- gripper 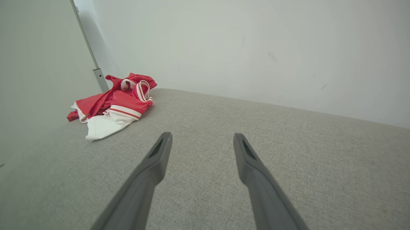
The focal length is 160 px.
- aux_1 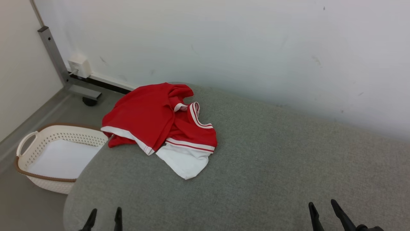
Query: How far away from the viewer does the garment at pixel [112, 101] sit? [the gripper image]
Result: Around 350 mm
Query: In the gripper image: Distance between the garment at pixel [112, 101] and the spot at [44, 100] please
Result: Around 756 mm
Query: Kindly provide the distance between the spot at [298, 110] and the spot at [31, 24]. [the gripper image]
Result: Around 1098 mm
